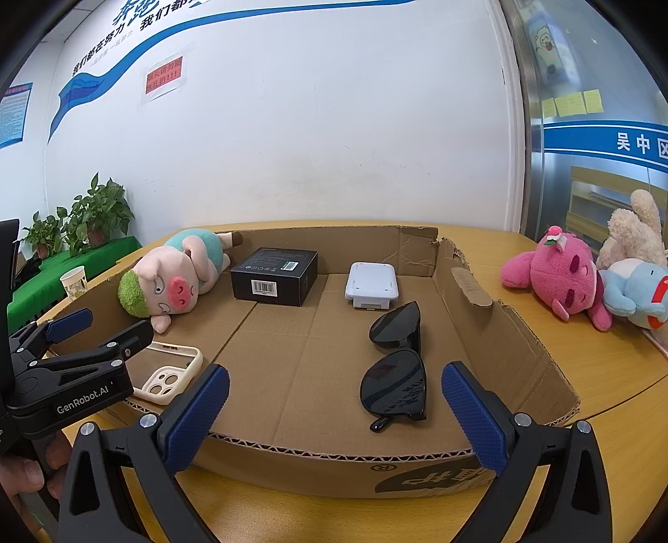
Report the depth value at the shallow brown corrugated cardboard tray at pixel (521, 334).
146 mm
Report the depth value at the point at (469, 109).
628 mm
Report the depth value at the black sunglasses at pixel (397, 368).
188 mm
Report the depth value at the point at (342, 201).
845 mm
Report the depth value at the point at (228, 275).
423 mm
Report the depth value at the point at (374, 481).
98 mm
